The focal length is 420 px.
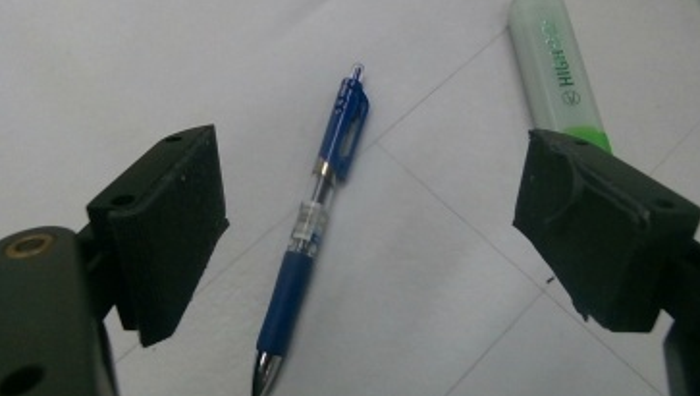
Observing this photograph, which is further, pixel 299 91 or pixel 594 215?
pixel 299 91

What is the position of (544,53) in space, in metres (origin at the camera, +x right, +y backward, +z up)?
(0.085, -0.182, 0.063)

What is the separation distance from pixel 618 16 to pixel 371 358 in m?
0.197

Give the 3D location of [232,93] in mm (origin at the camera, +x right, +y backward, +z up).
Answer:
(-59, -209, 53)

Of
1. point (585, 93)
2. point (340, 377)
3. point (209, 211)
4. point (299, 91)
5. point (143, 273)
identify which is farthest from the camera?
point (299, 91)

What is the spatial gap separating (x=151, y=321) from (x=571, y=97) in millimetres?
172

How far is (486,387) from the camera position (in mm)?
145

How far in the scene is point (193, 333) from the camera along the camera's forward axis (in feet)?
0.537

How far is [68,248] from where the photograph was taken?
69mm

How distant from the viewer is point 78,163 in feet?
0.662

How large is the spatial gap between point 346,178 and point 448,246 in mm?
52

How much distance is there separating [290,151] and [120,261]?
0.406 feet

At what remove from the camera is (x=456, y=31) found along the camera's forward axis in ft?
0.684

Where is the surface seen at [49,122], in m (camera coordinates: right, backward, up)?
(-0.158, -0.214, 0.040)

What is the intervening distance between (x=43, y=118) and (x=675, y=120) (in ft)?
0.994

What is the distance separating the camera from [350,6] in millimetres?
222

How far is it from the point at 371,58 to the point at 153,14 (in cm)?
13.4

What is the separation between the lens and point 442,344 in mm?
153

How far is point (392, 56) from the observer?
20.6cm

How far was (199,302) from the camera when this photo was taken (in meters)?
0.169

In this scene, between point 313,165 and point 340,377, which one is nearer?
point 340,377

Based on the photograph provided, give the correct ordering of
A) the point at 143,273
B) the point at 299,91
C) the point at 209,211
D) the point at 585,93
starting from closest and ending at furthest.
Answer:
1. the point at 143,273
2. the point at 209,211
3. the point at 585,93
4. the point at 299,91

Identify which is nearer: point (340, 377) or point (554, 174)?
point (554, 174)
